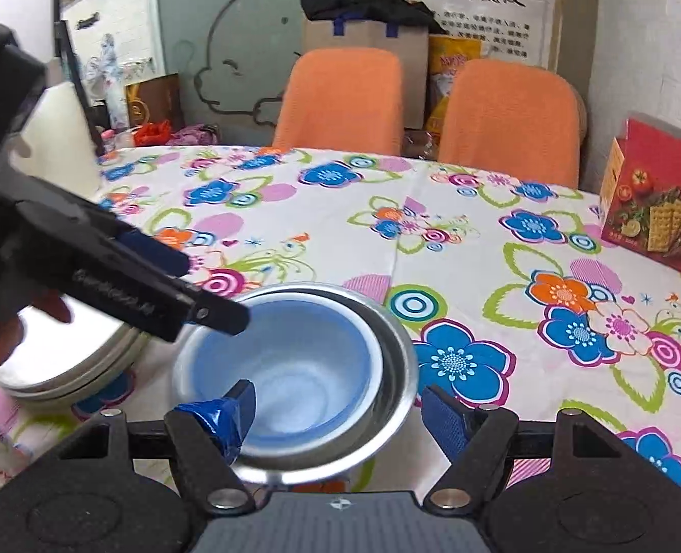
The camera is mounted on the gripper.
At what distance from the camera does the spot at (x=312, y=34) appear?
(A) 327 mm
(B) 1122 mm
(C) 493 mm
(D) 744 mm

(B) 1122 mm

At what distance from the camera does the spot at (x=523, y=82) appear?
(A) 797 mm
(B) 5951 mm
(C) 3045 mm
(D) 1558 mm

(A) 797 mm

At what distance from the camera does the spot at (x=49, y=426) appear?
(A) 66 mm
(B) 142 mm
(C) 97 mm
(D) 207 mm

(D) 207 mm

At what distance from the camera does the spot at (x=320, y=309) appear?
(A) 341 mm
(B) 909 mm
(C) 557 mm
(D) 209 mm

(D) 209 mm

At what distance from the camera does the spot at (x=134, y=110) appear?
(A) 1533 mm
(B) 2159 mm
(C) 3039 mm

(A) 1533 mm

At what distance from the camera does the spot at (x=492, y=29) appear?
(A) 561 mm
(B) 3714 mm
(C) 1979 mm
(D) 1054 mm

(D) 1054 mm

